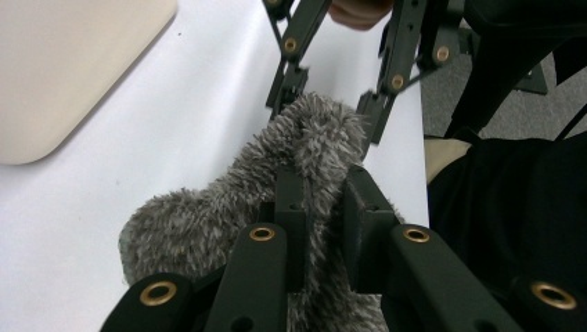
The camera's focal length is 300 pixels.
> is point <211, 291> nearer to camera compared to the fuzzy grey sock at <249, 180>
yes
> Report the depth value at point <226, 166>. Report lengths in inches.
10.4 inches
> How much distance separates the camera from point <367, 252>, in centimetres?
7.4 centimetres
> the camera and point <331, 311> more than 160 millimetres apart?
no
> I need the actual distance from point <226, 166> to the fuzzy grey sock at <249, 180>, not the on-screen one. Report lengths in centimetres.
17.3 centimetres
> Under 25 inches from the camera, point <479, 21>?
yes
